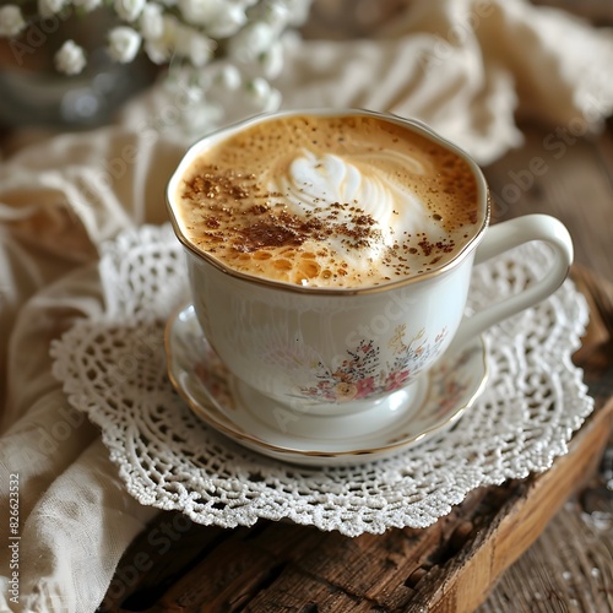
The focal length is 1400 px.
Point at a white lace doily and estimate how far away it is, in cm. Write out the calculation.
Location: (316, 494)
Endpoints: (70, 399), (585, 417)
Apparent size = √((585 − 70)² + (417 − 399)²) = 515 px
True size ≈ 15.4 cm
Depth = focal length × true size / apparent size = 1400 × 15.4 / 515 = 41.9 cm
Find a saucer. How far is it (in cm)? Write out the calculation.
Location: (318, 449)
Endpoints: (173, 385), (460, 415)
Apparent size = √((460 − 173)² + (415 − 385)²) = 289 px
True size ≈ 8.8 cm
Depth = focal length × true size / apparent size = 1400 × 8.8 / 289 = 42.6 cm
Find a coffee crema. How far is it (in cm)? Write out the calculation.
Location: (330, 200)
Endpoints: (175, 195), (477, 205)
Apparent size = √((477 − 175)² + (205 − 195)²) = 302 px
True size ≈ 8.8 cm
Depth = focal length × true size / apparent size = 1400 × 8.8 / 302 = 40.8 cm
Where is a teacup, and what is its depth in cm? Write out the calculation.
Location: (358, 315)
Endpoints: (193, 300), (568, 267)
Apparent size = √((568 − 193)² + (300 − 267)²) = 376 px
True size ≈ 10.7 cm
Depth = focal length × true size / apparent size = 1400 × 10.7 / 376 = 39.8 cm
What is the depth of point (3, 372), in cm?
46.6
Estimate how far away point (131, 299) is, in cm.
46.5
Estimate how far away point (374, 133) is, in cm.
43.3
